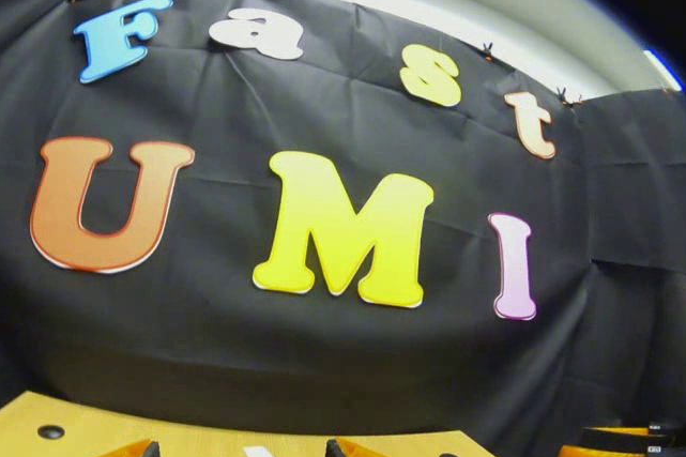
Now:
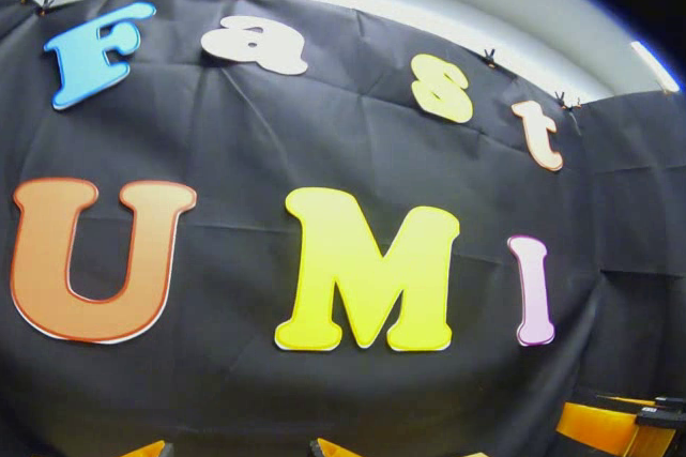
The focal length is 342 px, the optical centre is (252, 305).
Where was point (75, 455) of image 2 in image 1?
[66, 388]
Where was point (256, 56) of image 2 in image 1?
[256, 43]
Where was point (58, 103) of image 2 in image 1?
[84, 77]
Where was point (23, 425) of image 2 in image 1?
[21, 355]
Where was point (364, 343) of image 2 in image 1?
[335, 290]
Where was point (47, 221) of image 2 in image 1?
[67, 170]
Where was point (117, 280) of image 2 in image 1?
[120, 220]
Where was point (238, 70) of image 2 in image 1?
[239, 54]
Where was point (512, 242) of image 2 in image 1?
[493, 218]
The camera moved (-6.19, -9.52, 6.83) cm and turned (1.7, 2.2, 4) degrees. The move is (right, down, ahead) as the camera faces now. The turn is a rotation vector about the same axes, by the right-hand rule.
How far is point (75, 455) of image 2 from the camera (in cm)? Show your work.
Same point in image 1: (66, 388)
Lens distortion: too large to triangulate
Estimated depth ≈ 54.5 cm
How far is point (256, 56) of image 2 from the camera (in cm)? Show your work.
Same point in image 1: (256, 43)
Lens distortion: too large to triangulate
Estimated depth ≈ 51.0 cm
